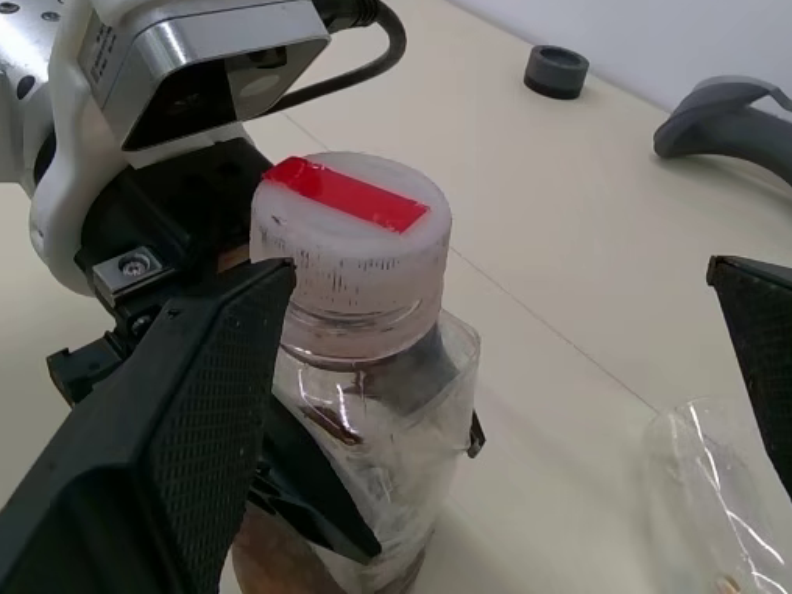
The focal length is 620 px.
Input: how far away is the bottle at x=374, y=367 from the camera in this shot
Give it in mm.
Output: 125
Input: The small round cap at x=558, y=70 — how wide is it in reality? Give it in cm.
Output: 6.2
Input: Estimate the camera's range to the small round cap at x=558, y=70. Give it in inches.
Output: 25.4
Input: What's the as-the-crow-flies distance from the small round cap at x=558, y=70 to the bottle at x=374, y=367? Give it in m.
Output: 0.568
